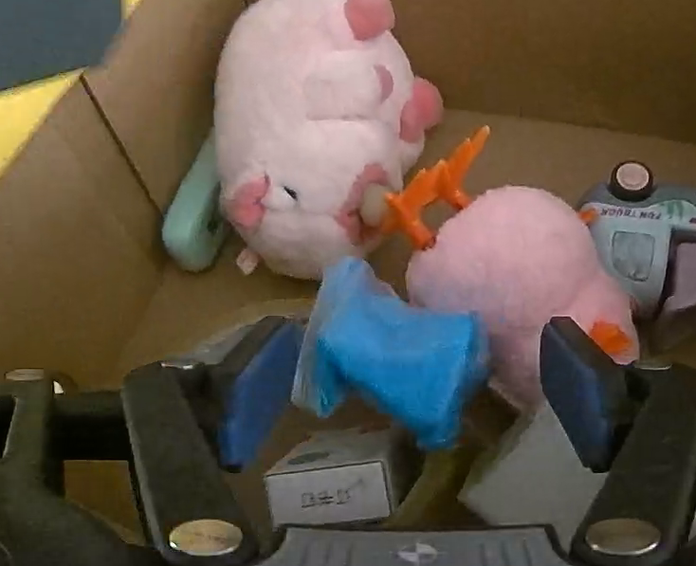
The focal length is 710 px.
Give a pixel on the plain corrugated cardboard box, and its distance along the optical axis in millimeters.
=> 534,9, 229 millimeters
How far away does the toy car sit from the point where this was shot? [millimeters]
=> I'd estimate 194 millimeters.
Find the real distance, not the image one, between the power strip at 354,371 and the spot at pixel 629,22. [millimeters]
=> I don't see the power strip anywhere in the frame.
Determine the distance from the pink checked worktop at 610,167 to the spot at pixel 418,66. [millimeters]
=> The camera can't see the pink checked worktop from here.
